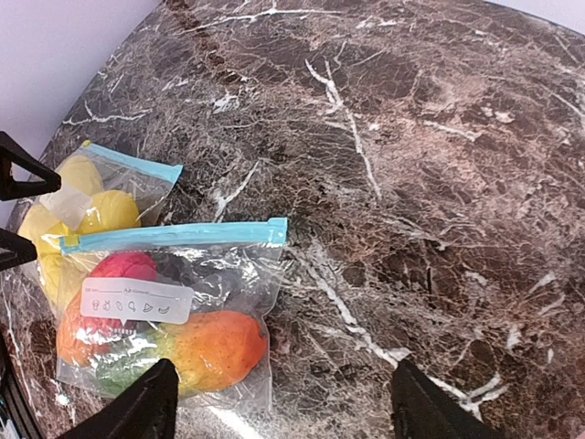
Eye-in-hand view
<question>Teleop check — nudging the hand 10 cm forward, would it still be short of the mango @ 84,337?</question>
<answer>nope</answer>
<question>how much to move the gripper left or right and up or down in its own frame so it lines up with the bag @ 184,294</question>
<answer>Move the gripper 6.2 cm to the left and 3.3 cm down.</answer>
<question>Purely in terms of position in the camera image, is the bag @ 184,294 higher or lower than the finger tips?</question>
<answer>The bag @ 184,294 is higher in the camera image.</answer>
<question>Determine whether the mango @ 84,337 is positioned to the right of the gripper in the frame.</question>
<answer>nope</answer>
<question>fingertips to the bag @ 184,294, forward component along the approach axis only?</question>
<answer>8.3 cm along the approach axis.</answer>
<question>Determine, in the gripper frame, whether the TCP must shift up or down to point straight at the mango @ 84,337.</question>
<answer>You'd move down.</answer>
